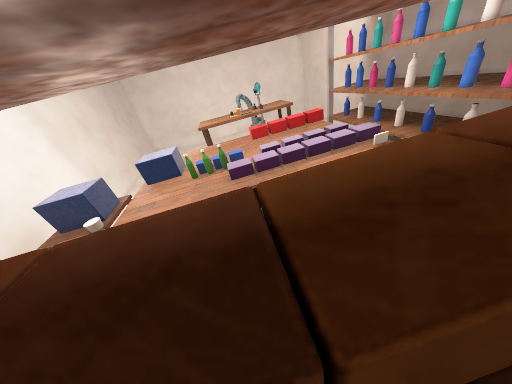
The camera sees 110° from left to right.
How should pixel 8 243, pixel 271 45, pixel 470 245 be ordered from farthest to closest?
pixel 271 45, pixel 8 243, pixel 470 245

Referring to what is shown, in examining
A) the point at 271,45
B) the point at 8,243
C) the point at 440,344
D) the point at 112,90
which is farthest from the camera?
the point at 271,45

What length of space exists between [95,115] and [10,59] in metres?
4.467

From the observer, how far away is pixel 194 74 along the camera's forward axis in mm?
4826

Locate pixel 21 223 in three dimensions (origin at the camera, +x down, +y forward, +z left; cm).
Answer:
(31.6, 181.5, 235.4)

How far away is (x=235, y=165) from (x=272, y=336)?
5.593 ft

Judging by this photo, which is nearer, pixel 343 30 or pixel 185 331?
pixel 185 331

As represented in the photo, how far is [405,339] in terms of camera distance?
0.088m

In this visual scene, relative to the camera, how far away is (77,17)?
0.103m

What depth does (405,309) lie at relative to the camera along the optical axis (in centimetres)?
9.7

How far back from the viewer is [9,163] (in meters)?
1.865

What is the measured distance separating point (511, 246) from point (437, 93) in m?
2.299

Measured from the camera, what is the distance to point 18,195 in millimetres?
1859

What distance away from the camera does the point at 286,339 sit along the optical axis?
0.097 m

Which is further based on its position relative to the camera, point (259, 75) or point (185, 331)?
point (259, 75)

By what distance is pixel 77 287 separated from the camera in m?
0.161

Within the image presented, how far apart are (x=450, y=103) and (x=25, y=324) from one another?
3424 millimetres

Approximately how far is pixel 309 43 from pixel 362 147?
14.375 feet

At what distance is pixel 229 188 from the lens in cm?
165.1

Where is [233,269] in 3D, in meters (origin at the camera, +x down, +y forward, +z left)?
(0.060, 0.141, 0.018)

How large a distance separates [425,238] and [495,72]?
9.792ft

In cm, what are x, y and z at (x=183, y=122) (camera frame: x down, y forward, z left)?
(-205.1, 533.5, 213.9)

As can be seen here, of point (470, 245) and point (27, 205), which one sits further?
point (27, 205)
